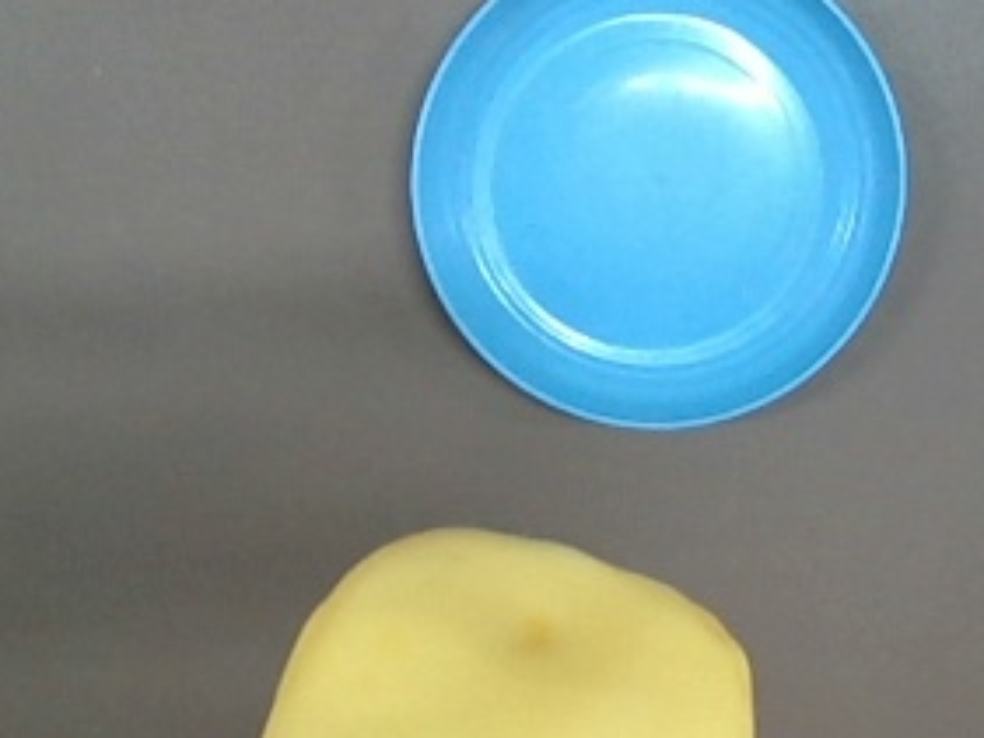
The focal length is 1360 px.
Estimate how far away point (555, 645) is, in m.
0.14
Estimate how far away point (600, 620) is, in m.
0.14
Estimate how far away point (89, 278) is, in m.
0.58
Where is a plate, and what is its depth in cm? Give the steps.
Pixel: (656, 148)
Endpoints: (414, 180), (905, 180)
Size in the image = 905 − 414 = 491 px
Actual size ≈ 19.7 cm
Distance from the camera = focal length × actual size / size in the image = 1360 × 19.7 / 491 = 54.6 cm
